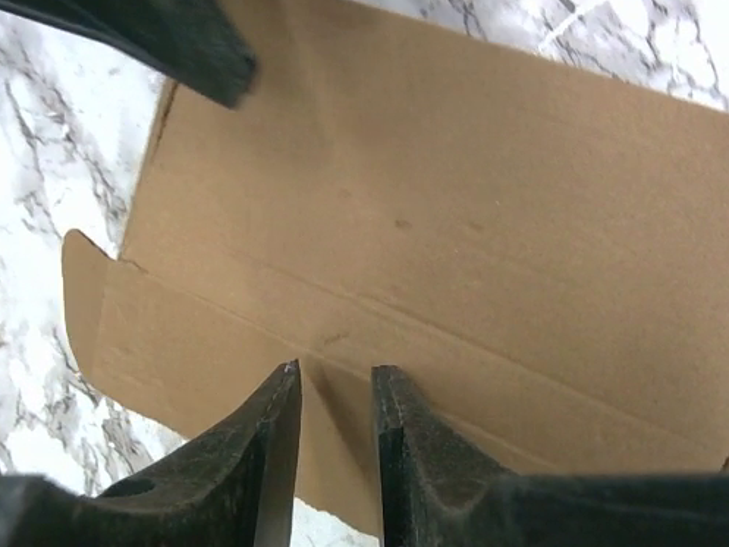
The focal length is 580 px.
Q1. Would the tool's pointing direction hit within 30 millimetres of the cardboard at pixel (585, 255)? Yes or no?
A1. No.

Q2. Along the line the hand is pointing, how far ahead of the fingertips does the cardboard at pixel (585, 255) lie, in mm?
A2. 14 millimetres.

